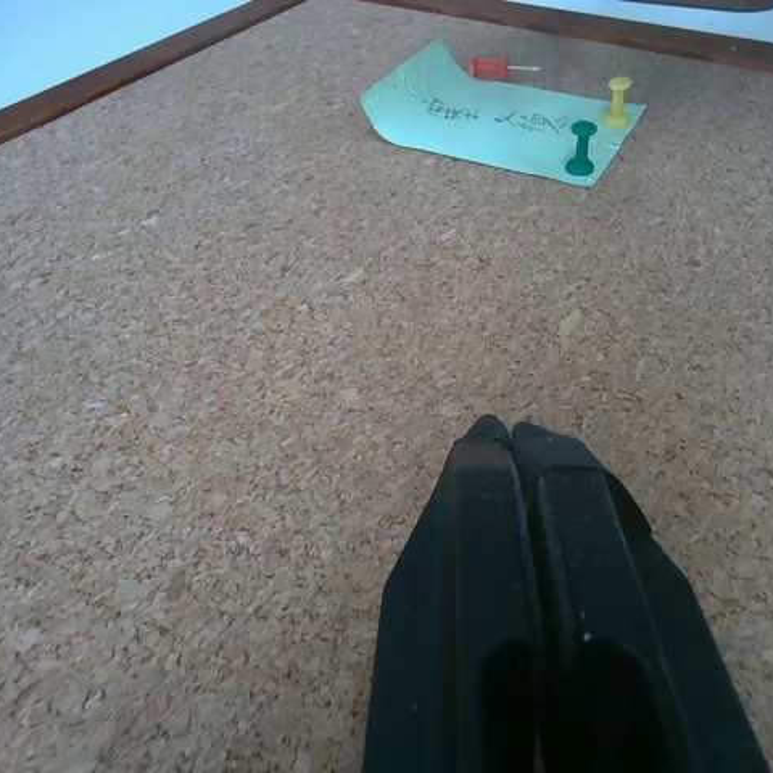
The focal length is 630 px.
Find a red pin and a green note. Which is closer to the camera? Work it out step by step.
Red pin: at (503, 70), depth ≈ 21.3 cm
Green note: at (496, 116), depth ≈ 19.1 cm
Compare the depths: 19.1 < 21.3
Closer to the camera: green note
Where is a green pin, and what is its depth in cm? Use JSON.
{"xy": [582, 147], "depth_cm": 16.5}
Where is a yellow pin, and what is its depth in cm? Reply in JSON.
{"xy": [619, 100], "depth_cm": 18.0}
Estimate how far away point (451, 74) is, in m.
0.21
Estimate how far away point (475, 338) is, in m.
0.13
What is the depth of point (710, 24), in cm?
24.9
